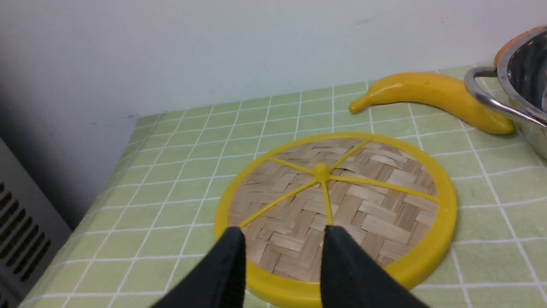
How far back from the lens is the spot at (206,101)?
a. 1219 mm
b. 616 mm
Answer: b
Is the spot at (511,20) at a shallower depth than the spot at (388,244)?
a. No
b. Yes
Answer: a
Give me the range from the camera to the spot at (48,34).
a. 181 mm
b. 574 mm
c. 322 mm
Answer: b
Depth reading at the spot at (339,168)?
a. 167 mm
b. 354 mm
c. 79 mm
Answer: b
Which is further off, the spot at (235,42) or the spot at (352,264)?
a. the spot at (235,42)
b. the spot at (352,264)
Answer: a
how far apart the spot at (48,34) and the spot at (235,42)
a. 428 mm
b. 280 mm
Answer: b
